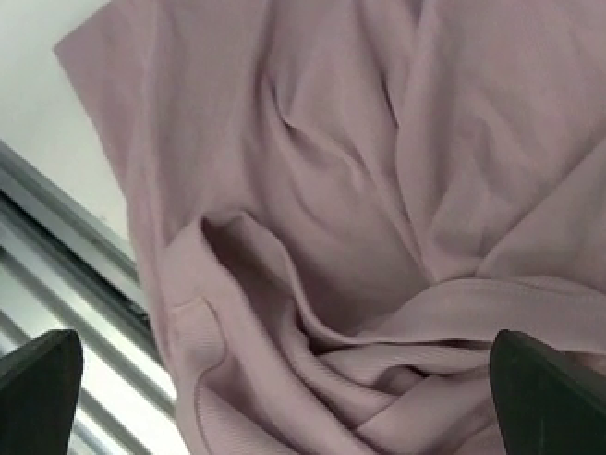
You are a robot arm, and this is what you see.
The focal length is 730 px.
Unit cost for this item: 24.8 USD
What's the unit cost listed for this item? The listed unit cost is 24.8 USD.
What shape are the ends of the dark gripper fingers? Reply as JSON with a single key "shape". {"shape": "rounded"}
how far is it the mauve garment @ (414,230) to the spot at (353,110)
Measure in inches. 2.3
What is the depth value of the mauve garment @ (414,230), in inches? 12.0
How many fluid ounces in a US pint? 16 fluid ounces
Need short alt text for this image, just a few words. Crumpled mauve fabric between gripper fingertips
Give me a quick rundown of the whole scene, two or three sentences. A crumpled dusty-pink fabric item fills most of the view, with loose folds and a bunched-up area toward the bottom. It lies on a white surface, with grey metallic-looking strips or rails visible at the lower left. Two dark rounded gripper tips poke in at the bottom left and right corners.
Tell me the distance from the viewpoint to the spot at (577,137). Measure in inches. 11.5
